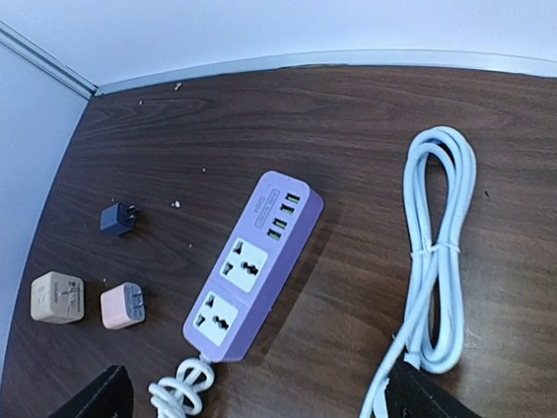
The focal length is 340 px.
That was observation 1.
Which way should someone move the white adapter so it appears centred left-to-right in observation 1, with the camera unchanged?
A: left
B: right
B

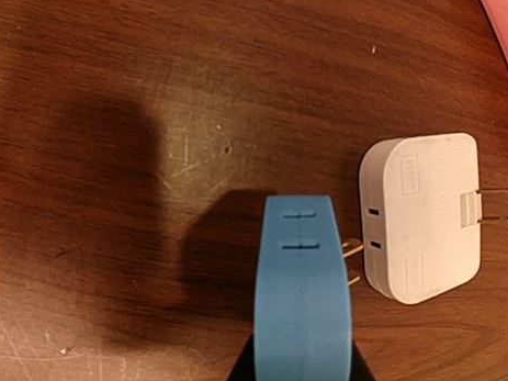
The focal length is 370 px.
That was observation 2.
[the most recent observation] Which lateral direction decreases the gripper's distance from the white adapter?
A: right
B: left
A

